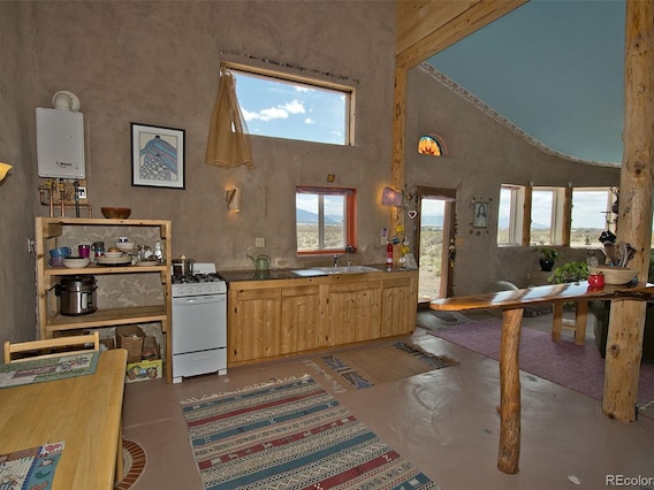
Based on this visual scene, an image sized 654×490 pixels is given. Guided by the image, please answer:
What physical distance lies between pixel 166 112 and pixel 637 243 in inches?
173

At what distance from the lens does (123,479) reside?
78.5 inches

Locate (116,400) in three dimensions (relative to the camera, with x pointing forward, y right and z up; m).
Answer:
(1.35, -0.84, -0.63)

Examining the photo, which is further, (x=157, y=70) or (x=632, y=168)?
(x=157, y=70)

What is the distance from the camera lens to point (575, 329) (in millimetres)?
4541

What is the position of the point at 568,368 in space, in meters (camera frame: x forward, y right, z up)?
(3.76, 2.54, -1.31)

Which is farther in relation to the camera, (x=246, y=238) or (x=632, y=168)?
(x=246, y=238)

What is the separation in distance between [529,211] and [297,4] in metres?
5.64

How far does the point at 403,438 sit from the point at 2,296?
3.02 m

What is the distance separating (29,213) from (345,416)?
3249 millimetres

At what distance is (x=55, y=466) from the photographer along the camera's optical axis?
98cm

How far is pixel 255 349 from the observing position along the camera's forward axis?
11.7 ft

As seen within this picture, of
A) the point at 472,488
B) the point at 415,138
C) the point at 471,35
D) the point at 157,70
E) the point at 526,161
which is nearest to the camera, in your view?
the point at 472,488

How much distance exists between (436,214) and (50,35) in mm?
5550

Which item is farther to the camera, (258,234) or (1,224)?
(258,234)

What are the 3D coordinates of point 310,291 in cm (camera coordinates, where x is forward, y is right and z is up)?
(384, -19, -52)

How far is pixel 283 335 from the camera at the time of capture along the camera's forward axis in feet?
12.2

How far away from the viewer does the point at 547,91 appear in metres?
5.00

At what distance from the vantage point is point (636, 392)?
2733mm

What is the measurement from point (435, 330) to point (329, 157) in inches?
112

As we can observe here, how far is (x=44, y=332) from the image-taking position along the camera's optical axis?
2.72m

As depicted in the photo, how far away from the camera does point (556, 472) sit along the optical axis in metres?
2.20

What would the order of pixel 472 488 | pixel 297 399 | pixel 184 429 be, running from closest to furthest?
pixel 472 488, pixel 184 429, pixel 297 399
